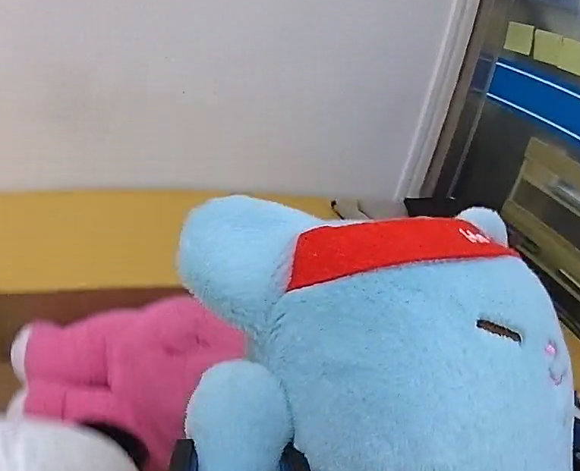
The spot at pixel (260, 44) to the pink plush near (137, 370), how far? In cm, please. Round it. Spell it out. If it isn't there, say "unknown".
Sixty-seven centimetres.
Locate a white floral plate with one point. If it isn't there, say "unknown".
unknown
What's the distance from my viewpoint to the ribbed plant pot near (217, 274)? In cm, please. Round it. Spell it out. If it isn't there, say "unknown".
unknown
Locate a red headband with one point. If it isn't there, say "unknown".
(398, 248)
